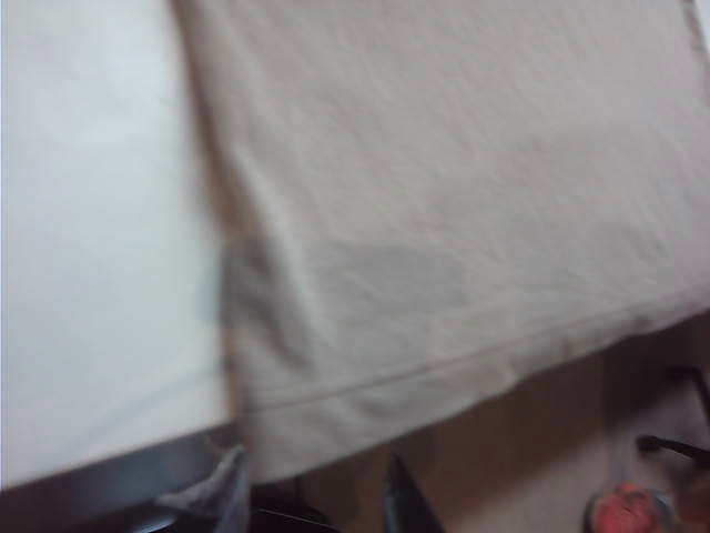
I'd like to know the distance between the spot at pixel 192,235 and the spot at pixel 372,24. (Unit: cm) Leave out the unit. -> 12.3
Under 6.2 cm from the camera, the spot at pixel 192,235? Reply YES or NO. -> NO
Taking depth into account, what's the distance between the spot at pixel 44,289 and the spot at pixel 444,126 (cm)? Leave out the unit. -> 16.3
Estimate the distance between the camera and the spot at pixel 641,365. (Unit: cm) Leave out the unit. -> 165.7
